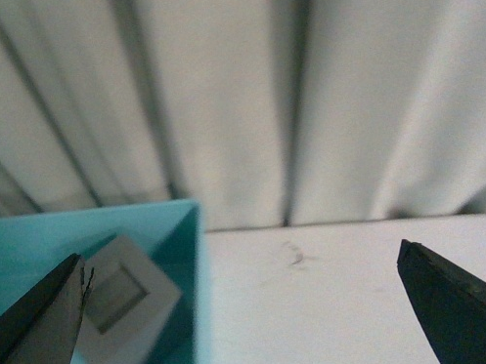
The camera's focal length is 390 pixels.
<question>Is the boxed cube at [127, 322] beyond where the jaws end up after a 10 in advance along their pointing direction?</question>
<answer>Nope</answer>
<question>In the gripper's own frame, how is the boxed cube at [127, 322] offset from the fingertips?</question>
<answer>Left 6.4 cm, down 19.7 cm, forward 13.6 cm</answer>
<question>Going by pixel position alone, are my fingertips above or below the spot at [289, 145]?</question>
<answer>Below</answer>
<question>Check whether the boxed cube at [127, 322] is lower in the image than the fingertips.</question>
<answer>Yep</answer>
